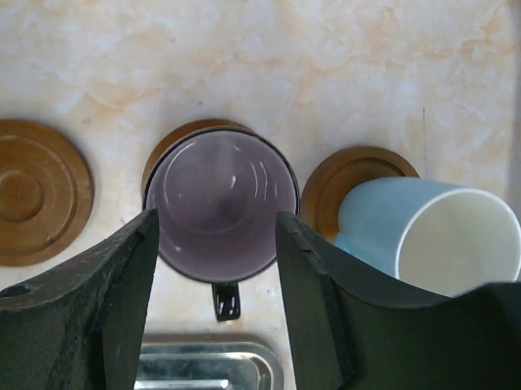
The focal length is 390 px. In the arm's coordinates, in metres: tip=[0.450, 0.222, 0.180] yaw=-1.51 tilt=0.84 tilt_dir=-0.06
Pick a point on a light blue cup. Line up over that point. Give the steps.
Light blue cup: pixel (445, 238)
Going straight down, the gripper lands at: (193, 182)
Offset right in the image ~ 0.177 m
Offset up in the image ~ -0.037 m
Image right, in the arm's axes = (cos(yaw), sin(yaw)) = (cos(-1.51), sin(-1.51)) = (0.061, -0.998)
Image up, in the arm's axes = (-sin(yaw), cos(yaw)) = (0.998, 0.061)
Move = offset right * image right + offset up * image up = 0.177 * (0.061, -0.998) + (-0.037) * (0.998, 0.061) = (-0.026, -0.179) m
New position = tip + move = (0.450, 0.222) + (-0.026, -0.179) = (0.424, 0.043) m
Distance to move = sqrt((-0.026)**2 + (-0.179)**2) = 0.181 m
Lined up before moving (within 0.02 m)? 0.181 >= 0.02, so no
